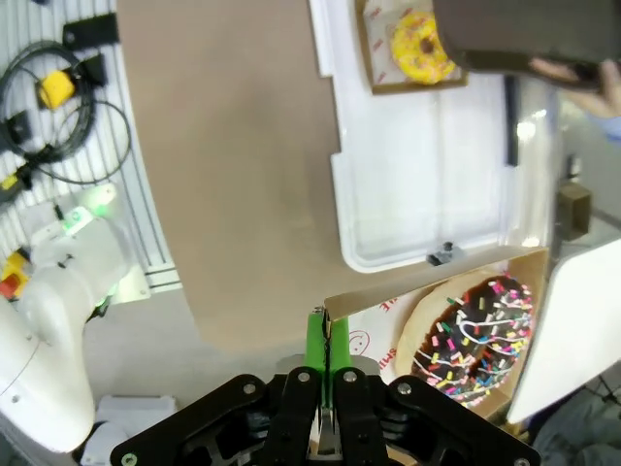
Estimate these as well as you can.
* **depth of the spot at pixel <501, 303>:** 6.8 inches
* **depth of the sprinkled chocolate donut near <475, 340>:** 6.8 inches
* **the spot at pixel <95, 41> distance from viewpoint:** 17.3 inches
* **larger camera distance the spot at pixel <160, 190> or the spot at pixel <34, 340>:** The spot at pixel <160, 190>
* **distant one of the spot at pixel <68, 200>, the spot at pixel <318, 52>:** The spot at pixel <68, 200>
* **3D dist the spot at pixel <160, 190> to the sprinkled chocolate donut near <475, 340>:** 16.3 inches
